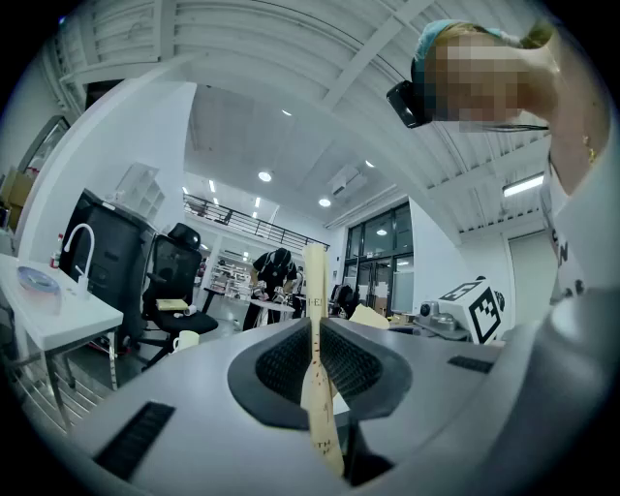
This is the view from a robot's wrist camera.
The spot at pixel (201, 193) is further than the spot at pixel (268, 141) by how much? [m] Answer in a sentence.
Taking the spot at pixel (268, 141) as the reference, the spot at pixel (201, 193) is farther away by 1.35 m.
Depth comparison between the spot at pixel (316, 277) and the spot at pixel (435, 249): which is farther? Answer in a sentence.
Measured from the camera, the farther of the spot at pixel (316, 277) and the spot at pixel (435, 249) is the spot at pixel (435, 249).
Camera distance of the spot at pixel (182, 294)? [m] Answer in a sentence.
In camera coordinates, the spot at pixel (182, 294) has a depth of 1.09 m.
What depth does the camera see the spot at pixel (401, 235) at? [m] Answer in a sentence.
The distance from the camera to the spot at pixel (401, 235) is 4.47 m.
